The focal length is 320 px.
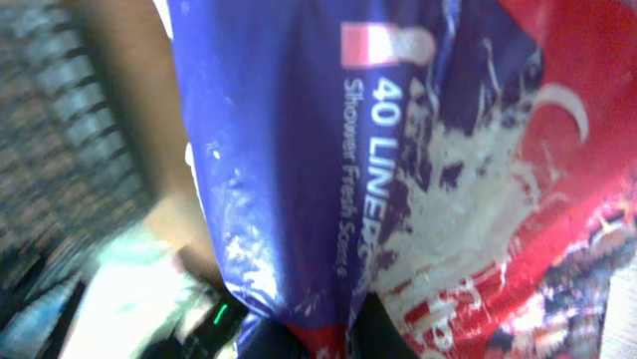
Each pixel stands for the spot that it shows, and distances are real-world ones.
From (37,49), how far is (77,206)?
0.674 ft

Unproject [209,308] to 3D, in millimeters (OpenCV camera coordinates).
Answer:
(-186, 229, 565)

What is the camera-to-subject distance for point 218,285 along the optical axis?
590mm

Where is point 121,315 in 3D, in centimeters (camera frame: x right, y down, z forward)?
(-60.5, 42.9, 100.0)

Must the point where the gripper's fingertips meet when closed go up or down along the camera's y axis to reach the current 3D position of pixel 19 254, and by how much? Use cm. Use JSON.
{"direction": "down", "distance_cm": 3.5}

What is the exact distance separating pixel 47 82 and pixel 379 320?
496 millimetres

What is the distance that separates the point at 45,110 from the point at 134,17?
174 millimetres

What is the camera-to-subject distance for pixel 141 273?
103.3 centimetres

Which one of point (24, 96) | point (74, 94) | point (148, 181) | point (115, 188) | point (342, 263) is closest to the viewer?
point (342, 263)

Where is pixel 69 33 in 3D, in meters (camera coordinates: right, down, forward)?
(-0.311, -0.182, 0.403)

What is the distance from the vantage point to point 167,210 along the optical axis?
0.58 m

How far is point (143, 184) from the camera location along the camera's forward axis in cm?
53.0

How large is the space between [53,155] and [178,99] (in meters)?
0.20

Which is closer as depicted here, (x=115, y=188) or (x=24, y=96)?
(x=24, y=96)

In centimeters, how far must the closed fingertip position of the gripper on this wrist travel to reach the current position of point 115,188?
50.0

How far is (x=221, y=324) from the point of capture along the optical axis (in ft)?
1.77

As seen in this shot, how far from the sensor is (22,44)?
36.6cm

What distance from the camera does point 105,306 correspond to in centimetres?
95.7

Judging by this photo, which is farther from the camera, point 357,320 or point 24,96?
point 24,96

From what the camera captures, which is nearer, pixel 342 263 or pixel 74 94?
pixel 342 263

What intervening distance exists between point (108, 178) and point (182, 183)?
0.11 meters

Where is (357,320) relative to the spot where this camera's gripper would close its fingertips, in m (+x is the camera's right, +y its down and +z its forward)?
(0.009, -0.005, -0.028)

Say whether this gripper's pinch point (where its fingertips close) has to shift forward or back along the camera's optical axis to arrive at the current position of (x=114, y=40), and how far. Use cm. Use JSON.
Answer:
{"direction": "forward", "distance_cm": 31.0}

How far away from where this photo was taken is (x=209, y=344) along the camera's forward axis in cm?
52.5

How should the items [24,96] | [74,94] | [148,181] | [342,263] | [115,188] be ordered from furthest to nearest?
[148,181], [115,188], [74,94], [24,96], [342,263]

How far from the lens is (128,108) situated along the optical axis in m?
0.48

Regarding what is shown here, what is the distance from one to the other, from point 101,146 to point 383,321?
0.51 m
